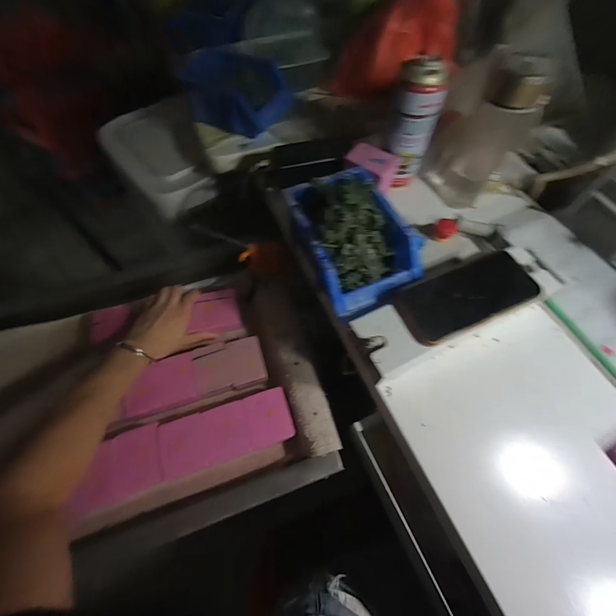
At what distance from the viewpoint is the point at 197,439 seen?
40.5 cm

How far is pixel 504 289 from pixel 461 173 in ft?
0.753

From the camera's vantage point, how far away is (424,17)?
51.1cm

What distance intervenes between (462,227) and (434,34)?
0.361 m

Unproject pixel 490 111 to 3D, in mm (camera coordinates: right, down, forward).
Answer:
(238, -256, 399)

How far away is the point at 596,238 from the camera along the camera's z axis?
45.1cm

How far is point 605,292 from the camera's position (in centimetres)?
40.3

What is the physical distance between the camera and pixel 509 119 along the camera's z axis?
1.274 feet

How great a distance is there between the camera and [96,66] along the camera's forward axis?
5.928 ft

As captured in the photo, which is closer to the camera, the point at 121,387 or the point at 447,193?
the point at 121,387

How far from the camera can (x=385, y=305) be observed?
0.360m

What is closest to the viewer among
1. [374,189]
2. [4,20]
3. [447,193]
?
[374,189]

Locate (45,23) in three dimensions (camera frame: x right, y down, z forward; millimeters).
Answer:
(-1381, -1496, 1604)

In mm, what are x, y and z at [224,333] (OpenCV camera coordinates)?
(-138, 43, 506)

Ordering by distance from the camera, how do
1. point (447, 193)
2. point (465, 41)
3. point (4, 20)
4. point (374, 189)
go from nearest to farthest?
point (374, 189)
point (447, 193)
point (465, 41)
point (4, 20)

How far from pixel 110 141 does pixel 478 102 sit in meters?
0.675

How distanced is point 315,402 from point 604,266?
1.417 feet

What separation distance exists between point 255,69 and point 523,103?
0.407m

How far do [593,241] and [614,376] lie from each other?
0.218 metres

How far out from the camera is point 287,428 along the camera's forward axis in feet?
1.342

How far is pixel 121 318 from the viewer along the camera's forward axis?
489mm

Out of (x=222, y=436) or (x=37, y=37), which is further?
(x=37, y=37)

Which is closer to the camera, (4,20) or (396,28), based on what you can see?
(396,28)
